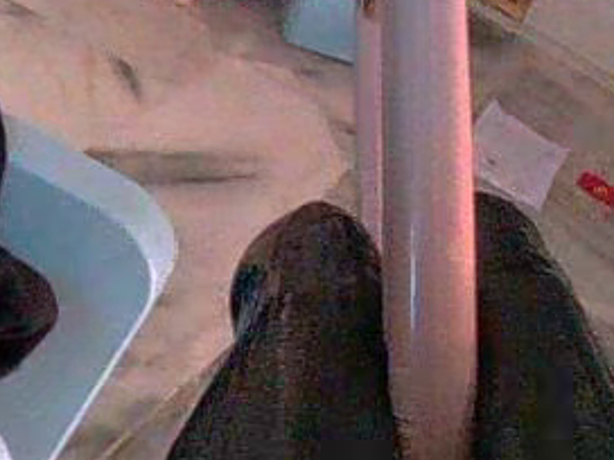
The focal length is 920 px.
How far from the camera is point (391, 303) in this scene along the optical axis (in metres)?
0.071

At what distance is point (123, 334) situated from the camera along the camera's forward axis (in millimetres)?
372

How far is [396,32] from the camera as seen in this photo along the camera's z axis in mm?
77

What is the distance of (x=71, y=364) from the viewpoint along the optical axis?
1.254 feet

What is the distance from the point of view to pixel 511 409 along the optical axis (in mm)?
65

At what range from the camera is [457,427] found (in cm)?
6.7

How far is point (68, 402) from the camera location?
1.293 feet

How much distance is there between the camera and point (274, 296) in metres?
0.075
